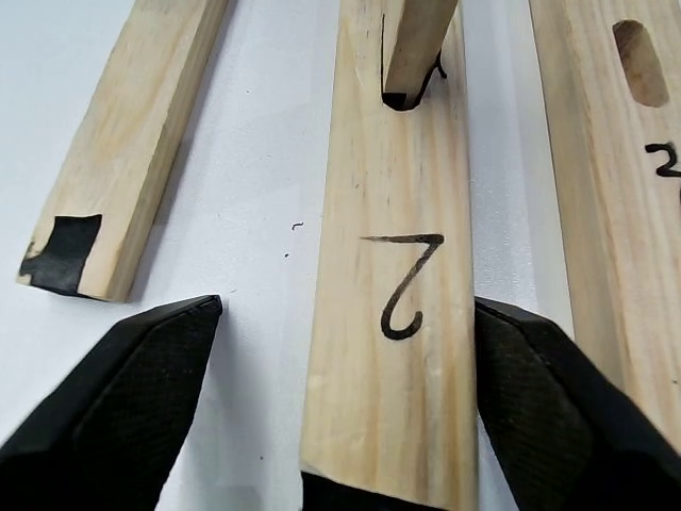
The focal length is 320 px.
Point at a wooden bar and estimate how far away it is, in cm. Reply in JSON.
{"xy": [388, 428], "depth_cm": 7.1}
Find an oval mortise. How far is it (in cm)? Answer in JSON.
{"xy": [642, 66], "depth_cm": 10.7}
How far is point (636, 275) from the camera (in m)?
0.083
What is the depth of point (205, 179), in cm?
11.9
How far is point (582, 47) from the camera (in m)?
0.106
